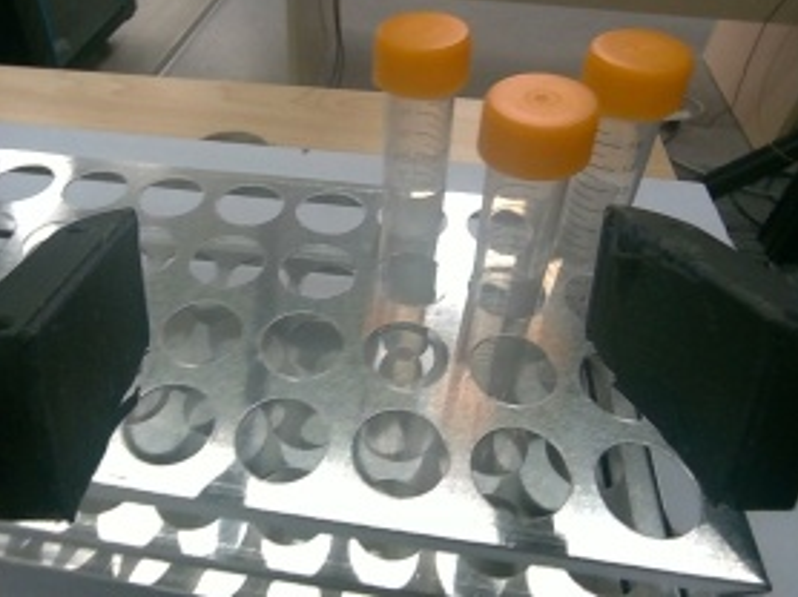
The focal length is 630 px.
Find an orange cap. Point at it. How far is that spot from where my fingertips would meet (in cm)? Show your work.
Where the fingertips would meet: at (373, 288), depth ≈ 11.2 cm
Orange cap: at (541, 107), depth ≈ 11.3 cm
Forward = object depth - fingertip depth = 11.3 - 11.2 = 0.1 cm
Right of the fingertips ≈ 3.0 cm
Down from the fingertips ≈ -3.3 cm
Total distance = √(forward² + right² + down²) = √(0.1² + 3.0² + (-3.3)²) = 4.5 cm
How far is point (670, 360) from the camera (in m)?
0.085
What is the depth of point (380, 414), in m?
0.130
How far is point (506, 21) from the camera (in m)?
2.121
